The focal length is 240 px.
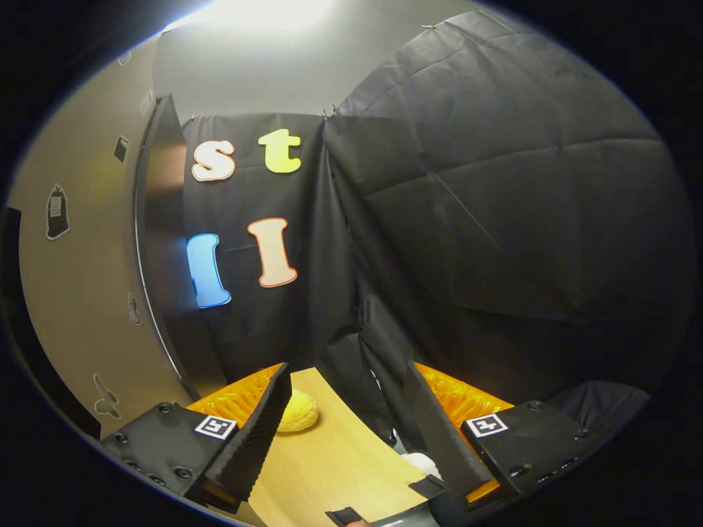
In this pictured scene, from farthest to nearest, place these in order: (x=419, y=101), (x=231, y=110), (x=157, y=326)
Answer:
(x=231, y=110)
(x=419, y=101)
(x=157, y=326)

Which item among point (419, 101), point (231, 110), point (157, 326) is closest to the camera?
point (157, 326)

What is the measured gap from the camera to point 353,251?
0.982 metres

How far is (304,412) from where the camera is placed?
46.3 centimetres

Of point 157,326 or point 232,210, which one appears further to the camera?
point 232,210

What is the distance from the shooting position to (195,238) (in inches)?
28.34

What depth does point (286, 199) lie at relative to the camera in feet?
3.030

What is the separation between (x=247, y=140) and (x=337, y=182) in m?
0.465

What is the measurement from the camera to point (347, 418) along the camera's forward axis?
49.8 cm

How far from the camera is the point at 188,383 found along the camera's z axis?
28.7 cm

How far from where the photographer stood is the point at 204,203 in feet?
2.430

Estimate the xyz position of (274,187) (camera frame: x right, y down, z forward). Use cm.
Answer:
(-31.9, -36.6, 89.6)

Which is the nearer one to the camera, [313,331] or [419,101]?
[419,101]

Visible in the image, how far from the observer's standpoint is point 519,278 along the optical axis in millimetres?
356

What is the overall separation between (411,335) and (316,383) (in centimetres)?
39.6

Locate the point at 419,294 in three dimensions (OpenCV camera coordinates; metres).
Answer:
(0.204, 0.105, 0.675)

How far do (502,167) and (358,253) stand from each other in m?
0.707

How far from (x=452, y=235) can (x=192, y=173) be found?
3.044 ft

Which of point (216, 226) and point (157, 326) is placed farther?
point (216, 226)

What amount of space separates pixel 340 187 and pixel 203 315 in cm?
80.3

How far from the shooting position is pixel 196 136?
0.683m

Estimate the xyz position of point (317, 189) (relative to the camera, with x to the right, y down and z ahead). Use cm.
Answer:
(-14.9, -37.4, 97.9)

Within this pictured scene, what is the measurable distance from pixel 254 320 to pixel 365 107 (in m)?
1.023
